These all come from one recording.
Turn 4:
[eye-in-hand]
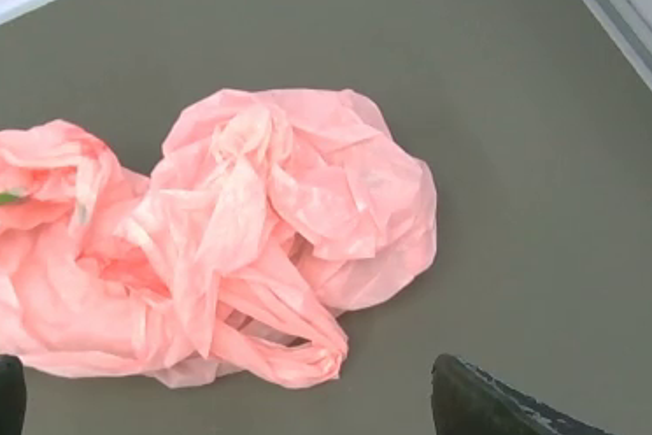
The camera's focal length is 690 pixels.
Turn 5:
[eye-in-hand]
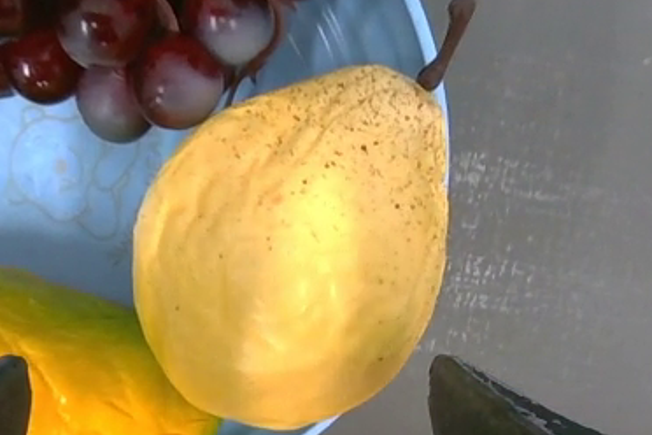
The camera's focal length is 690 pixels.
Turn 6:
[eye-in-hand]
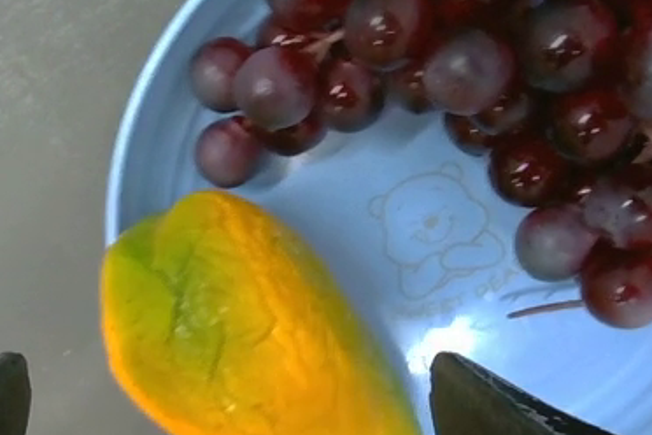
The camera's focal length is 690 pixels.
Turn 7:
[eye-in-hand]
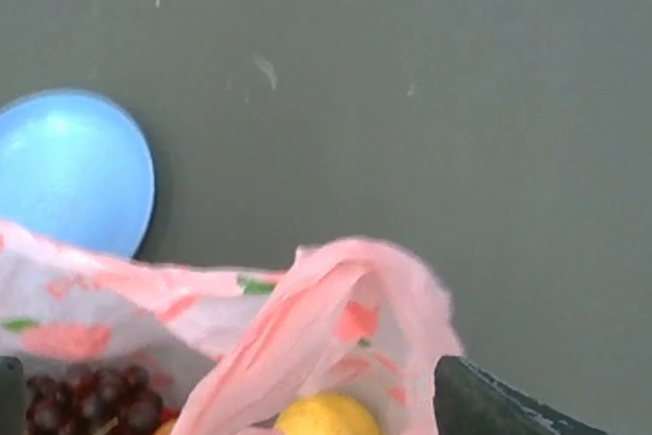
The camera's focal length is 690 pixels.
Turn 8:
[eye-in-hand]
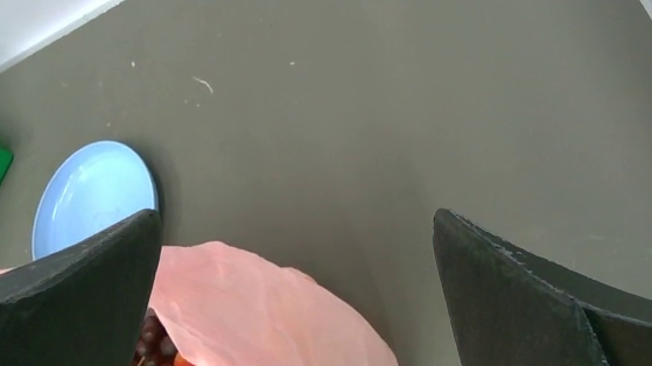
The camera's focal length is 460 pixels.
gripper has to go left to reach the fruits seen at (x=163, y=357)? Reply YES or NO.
YES
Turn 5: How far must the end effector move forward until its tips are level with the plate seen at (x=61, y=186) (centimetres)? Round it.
7
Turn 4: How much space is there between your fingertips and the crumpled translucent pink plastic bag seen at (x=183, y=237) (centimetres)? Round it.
21
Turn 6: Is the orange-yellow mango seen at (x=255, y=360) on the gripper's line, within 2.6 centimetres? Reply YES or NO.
YES
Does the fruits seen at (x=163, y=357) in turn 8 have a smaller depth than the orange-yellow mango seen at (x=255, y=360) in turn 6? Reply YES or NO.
NO
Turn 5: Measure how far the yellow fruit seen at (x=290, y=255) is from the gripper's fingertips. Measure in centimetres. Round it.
3
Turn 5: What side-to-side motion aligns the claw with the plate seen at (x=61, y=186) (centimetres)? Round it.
left by 5
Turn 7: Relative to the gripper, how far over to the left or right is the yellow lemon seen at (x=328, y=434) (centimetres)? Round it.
right by 5
